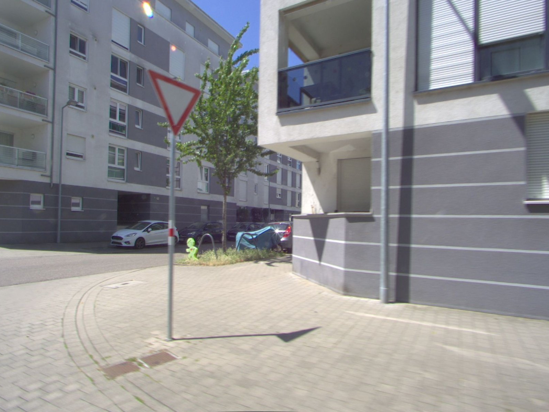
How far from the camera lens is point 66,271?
9.12 metres

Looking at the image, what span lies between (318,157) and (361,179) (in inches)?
50.6

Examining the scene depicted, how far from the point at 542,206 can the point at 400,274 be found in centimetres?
227

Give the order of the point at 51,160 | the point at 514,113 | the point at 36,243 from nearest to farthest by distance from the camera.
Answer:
the point at 514,113
the point at 36,243
the point at 51,160

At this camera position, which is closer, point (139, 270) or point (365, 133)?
point (365, 133)

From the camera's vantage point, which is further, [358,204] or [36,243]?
[36,243]

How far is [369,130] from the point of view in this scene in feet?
21.2

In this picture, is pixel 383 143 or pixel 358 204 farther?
pixel 358 204

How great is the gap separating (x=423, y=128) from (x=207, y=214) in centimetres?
2488

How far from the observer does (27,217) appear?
16.5 m

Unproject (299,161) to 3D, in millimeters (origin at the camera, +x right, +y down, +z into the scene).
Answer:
(693, -1188, 9418)

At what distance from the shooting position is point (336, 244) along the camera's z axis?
6.97 meters

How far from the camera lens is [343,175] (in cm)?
943

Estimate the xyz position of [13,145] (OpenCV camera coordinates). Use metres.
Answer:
(-15.13, -3.36, 18.79)

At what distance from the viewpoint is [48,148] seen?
1749 cm

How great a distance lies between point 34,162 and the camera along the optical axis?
16.8 metres

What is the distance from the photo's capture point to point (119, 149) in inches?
846

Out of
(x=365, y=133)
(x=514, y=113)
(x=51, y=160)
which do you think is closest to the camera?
(x=514, y=113)

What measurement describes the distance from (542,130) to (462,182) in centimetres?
131

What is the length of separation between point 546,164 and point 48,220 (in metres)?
20.2

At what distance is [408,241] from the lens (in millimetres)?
6070

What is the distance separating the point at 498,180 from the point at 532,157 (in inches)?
23.8

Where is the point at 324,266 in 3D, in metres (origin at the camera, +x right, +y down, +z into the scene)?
(1.08, 1.29, 7.45)
